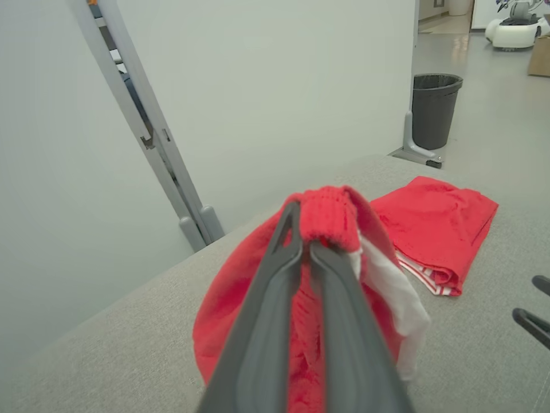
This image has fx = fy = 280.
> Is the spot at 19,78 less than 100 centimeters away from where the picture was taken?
yes
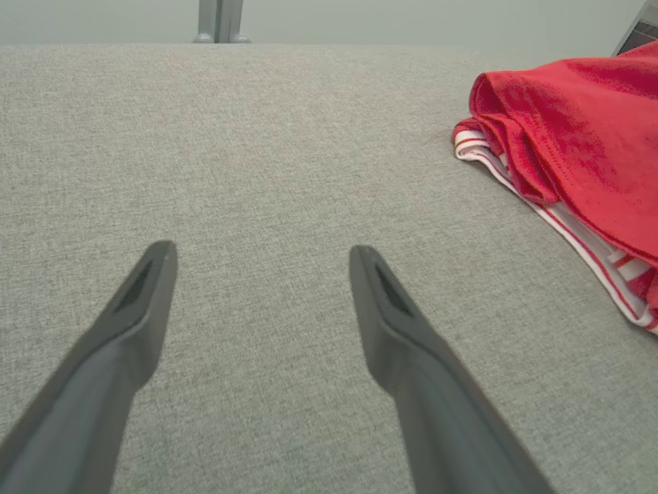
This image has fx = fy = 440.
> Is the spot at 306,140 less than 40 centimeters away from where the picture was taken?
yes
